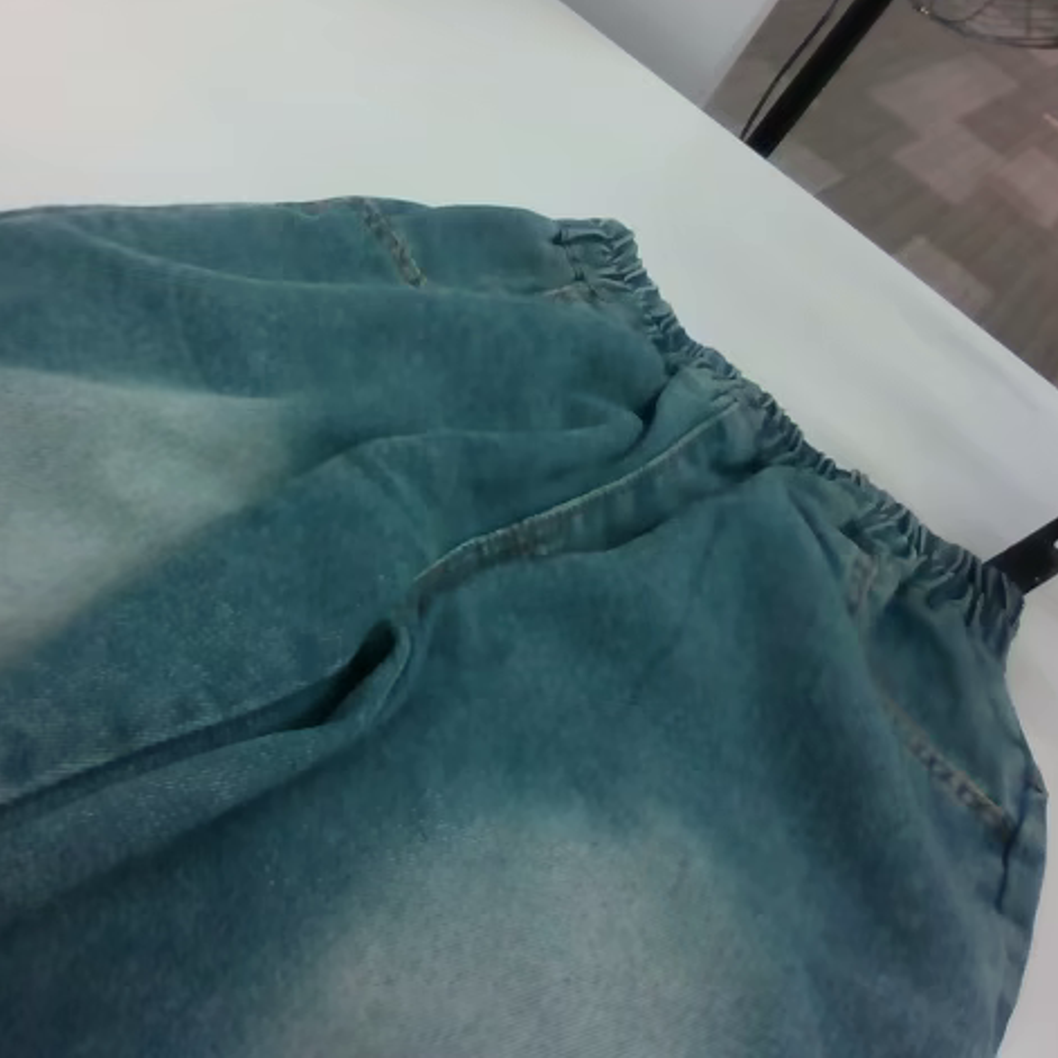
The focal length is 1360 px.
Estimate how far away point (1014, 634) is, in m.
0.494
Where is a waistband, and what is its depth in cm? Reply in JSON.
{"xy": [895, 542], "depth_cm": 49.5}
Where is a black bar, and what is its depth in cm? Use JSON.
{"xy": [1034, 551], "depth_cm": 52.1}
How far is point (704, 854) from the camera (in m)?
0.355
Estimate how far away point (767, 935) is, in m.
0.345
